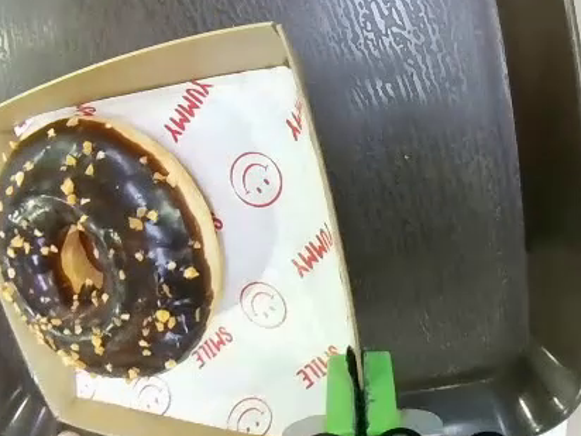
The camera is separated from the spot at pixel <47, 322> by 17 cm.
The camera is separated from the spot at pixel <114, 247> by 15 cm.
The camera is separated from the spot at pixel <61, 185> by 16 cm.
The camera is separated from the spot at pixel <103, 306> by 16 cm.
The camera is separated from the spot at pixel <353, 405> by 12 cm.
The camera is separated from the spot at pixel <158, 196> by 15 cm.
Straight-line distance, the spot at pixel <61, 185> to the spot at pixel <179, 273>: 5 cm.
